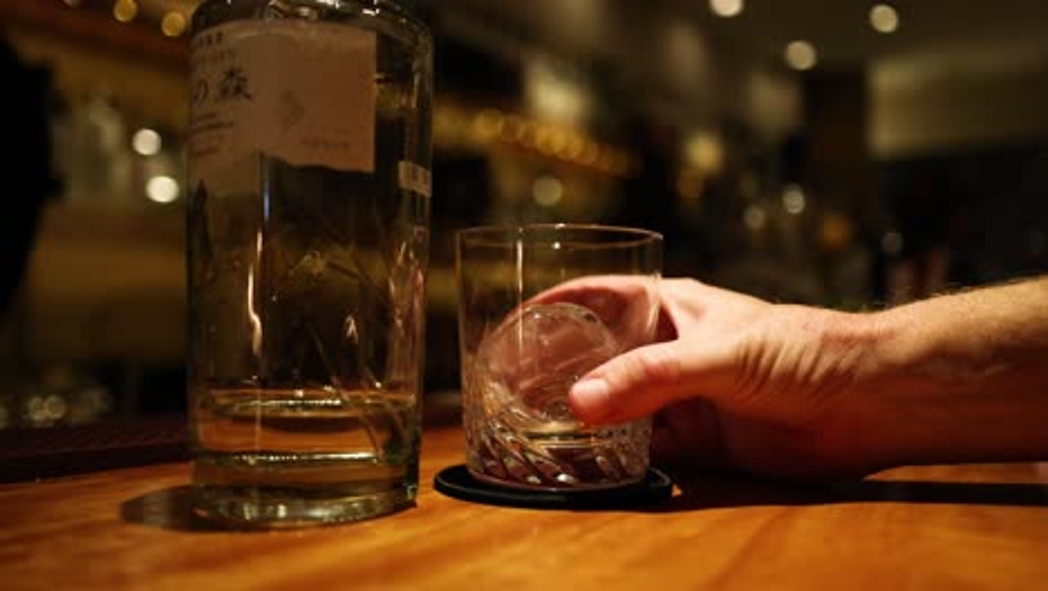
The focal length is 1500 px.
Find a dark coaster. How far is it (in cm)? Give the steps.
Location: (551, 498)
Endpoints: (435, 486), (670, 495)
Apparent span = sqrt((670 - 435)^2 + (495 - 486)^2) = 235 px
Actual span: about 9.5 cm
Depth = focal length * actual span / apparent span = 1500 * 9.5 / 235 = 60.6 cm
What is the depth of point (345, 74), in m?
0.561
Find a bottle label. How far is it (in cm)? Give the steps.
Location: (283, 95)
Endpoints: (191, 99), (375, 90)
Apparent span = sqrt((375 - 191)^2 + (99 - 90)^2) = 184 px
Actual span: about 6.8 cm
Depth = focal length * actual span / apparent span = 1500 * 6.8 / 184 = 55.4 cm
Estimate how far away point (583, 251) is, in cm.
64.4
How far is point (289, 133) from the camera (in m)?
0.550
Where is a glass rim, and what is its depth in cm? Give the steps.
Location: (554, 229)
Endpoints: (457, 233), (661, 236)
Apparent span = sqrt((661 - 457)^2 + (236 - 233)^2) = 204 px
Actual span: about 8.6 cm
Depth = focal length * actual span / apparent span = 1500 * 8.6 / 204 = 63.2 cm
